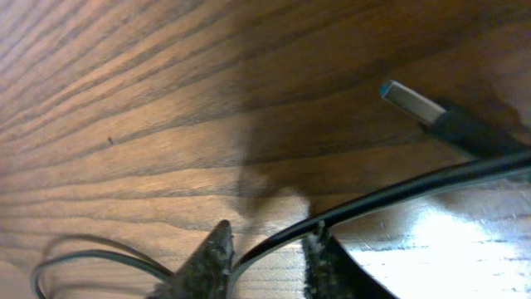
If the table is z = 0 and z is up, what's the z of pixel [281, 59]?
~0.000 m
